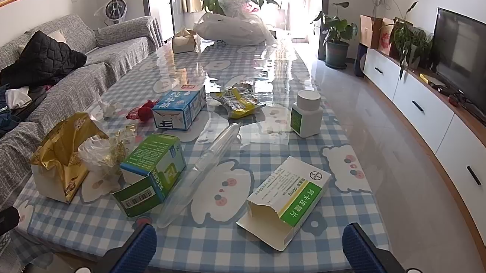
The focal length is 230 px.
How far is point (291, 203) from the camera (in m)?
0.238
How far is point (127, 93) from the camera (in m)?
0.537
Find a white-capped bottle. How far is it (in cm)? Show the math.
Pixel: (306, 110)
Opposite edges: (305, 137), (308, 89)
Apparent span = √((308 - 305)² + (137 - 89)²) = 48 px
Physical span ≈ 7.7 cm
Distance from the camera = focal length · physical span / apparent span = 230 · 7.7 / 48 = 36.9 cm
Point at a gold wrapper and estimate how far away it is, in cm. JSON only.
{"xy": [56, 152], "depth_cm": 26.2}
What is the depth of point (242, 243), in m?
0.230
